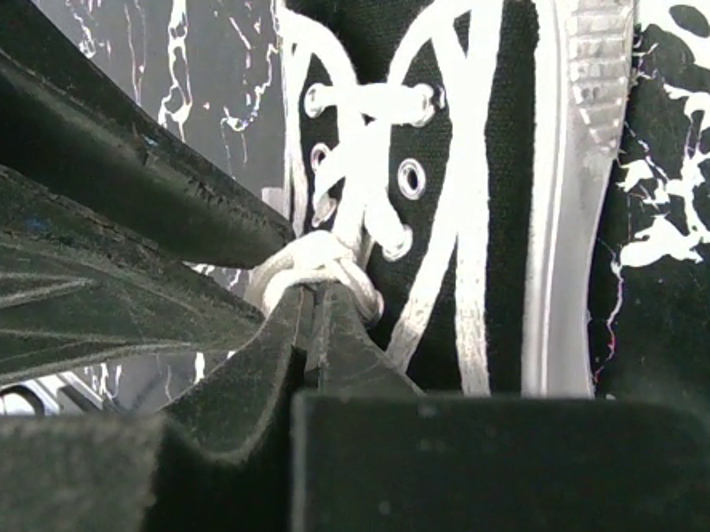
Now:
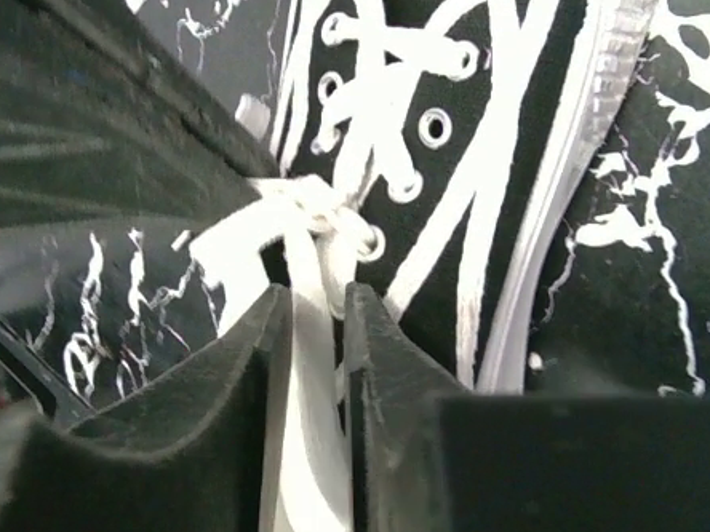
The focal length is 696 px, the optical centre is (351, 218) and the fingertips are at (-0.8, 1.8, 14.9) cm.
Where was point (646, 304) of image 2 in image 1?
out of view
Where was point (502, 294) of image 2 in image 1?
[525, 340]
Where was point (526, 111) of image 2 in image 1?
[494, 141]
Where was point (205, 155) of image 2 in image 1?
[187, 276]
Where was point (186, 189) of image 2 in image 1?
[178, 313]
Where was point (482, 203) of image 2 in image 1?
[465, 247]
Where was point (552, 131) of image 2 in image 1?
[536, 155]
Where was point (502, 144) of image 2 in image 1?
[474, 182]
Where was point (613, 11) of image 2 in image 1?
[572, 15]
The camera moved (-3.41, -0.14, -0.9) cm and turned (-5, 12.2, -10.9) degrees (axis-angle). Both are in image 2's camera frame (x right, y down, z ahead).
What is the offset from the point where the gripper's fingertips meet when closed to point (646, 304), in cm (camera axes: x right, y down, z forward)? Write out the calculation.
Match in image 1: out of view, so can't triangulate
Depth ≈ 17.8 cm
Right of the camera = (x - centre x) × depth / focal length = (646 - 351) × 17.8 / 696 = 7.5 cm
Down from the camera = (y - centre y) × depth / focal length = (304 - 218) × 17.8 / 696 = 2.2 cm
Offset = (right, down, depth) - fingertips = (7.5, 2.2, 17.8) - (-0.8, 1.8, 14.9) = (8.3, 0.4, 2.9) cm
If I closed now, would that point be between the fingertips? no
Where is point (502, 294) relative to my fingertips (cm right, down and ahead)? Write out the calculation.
Match in image 1: (525, 340)
Lens distortion: small
With the camera's turn undone = (525, 340) rotated by (5, -12.2, 10.9) degrees = (354, 292)
Disparity in x = 354 - 502 = -148 px
Pixels from centre = 354 - 351 = 3 px
Depth = (focal length × move right - pixels from centre × move ahead) / disparity = (696 × (-3.41) - 3 × (-0.9)) / (-148) = (-2373.36 - (-2.7)) / (-148) = -2370.66 / (-148) = 16.0 cm
Right of the camera = (x - centre x) × depth / focal length = (502 - 351) × 16.0 / 696 = 3.5 cm
Down from the camera = (y - centre y) × depth / focal length = (294 - 218) × 16.0 / 696 = 1.7 cm
Offset = (right, down, depth) - fingertips = (3.5, 1.7, 16.0) - (-0.8, 1.8, 14.9) = (4.3, -0.1, 1.1) cm
If I closed now, would that point be between the fingertips? maybe
